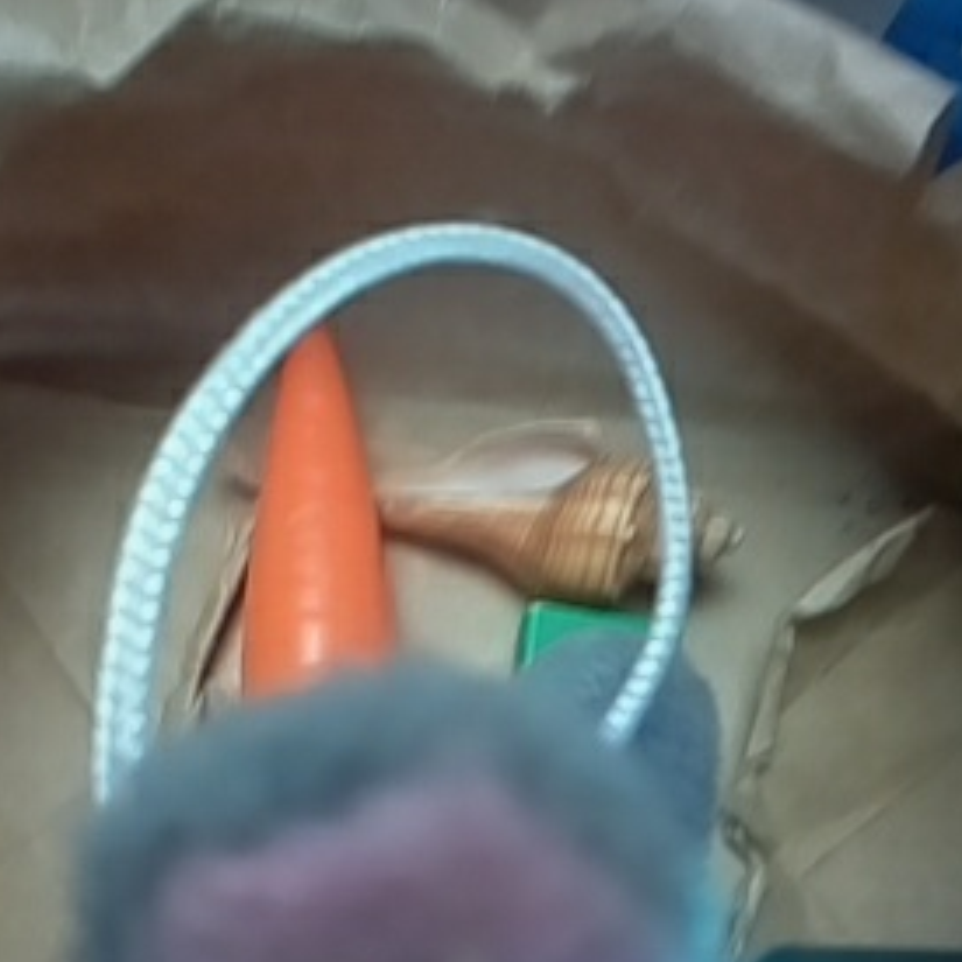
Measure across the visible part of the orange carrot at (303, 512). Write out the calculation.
Real span ≈ 2.3 cm
Edges: (257, 512), (376, 512)
Span in the image = 376 − 257 = 119 px
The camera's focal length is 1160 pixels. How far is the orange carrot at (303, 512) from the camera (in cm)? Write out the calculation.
Distance from the camera = focal length × real span ÷ span in the image = 1160 × 2.3 ÷ 119 = 22.4 cm
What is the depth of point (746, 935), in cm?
21.2
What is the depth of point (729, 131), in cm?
17.0
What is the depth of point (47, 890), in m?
0.22
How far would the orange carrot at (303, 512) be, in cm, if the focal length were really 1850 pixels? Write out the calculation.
Distance from the camera = focal length × real span ÷ span in the image = 1850 × 2.3 ÷ 119 = 35.8 cm
